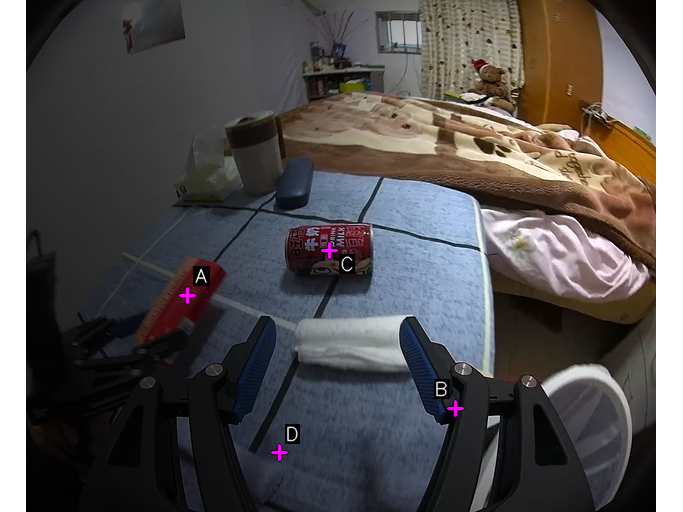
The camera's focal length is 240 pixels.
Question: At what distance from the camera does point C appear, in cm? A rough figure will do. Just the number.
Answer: 23

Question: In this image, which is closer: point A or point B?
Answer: point B

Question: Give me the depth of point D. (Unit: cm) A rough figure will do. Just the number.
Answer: 14

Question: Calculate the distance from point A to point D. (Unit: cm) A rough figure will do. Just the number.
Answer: 16

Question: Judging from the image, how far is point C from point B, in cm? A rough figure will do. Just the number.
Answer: 18

